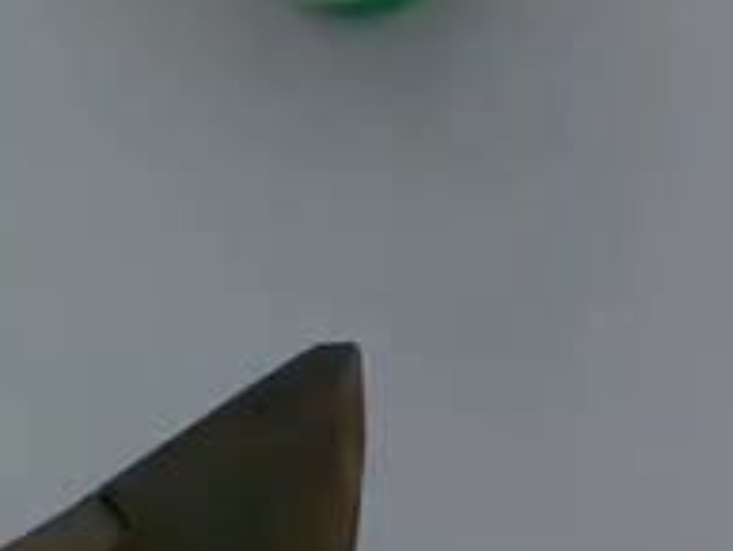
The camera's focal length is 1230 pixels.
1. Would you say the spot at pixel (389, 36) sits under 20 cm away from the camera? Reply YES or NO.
NO
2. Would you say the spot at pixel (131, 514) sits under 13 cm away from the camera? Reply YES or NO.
YES
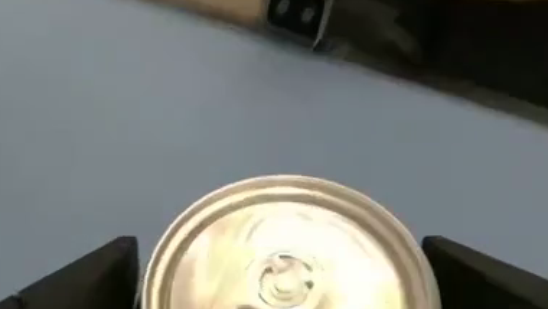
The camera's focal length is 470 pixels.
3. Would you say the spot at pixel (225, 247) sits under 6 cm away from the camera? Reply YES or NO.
NO
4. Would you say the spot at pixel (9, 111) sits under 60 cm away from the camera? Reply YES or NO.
YES
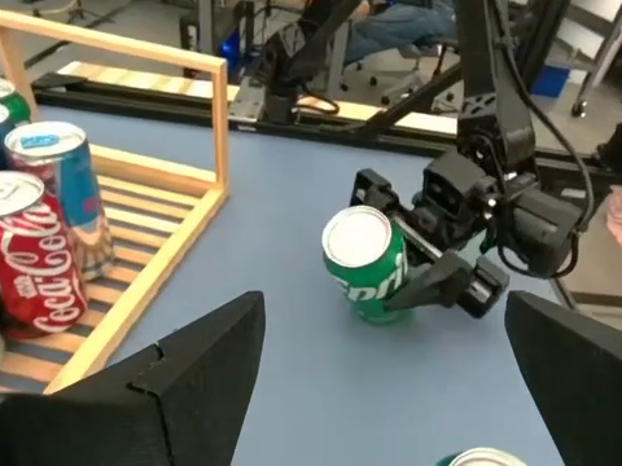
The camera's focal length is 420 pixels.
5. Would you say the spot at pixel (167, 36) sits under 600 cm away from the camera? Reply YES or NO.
YES
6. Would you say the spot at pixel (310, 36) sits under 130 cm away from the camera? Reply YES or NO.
YES
